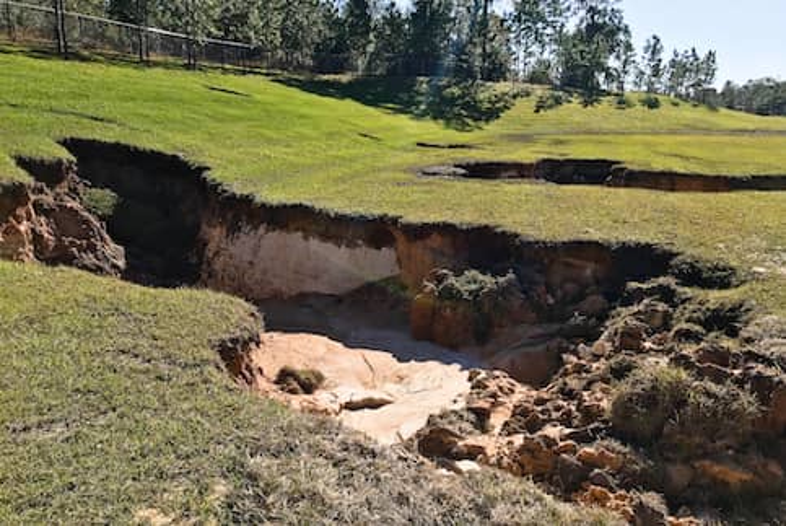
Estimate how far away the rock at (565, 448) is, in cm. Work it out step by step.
Edge pixels: (555, 447), (579, 448)
True size ≈ 27.5 cm
Size in pixels = √((579 - 555)² + (448 - 447)²) = 24 px
Focal length ≈ 670 px
Depth = focal length × true size / size in pixels = 670 × 27.5 / 24 = 767.7 cm
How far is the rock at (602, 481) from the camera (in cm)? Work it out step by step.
Edge pixels: (589, 474), (617, 483)
True size ≈ 32.5 cm
Size in pixels = √((617 - 589)² + (483 - 474)²) = 29 px
Depth = focal length × true size / size in pixels = 670 × 32.5 / 29 = 750.9 cm
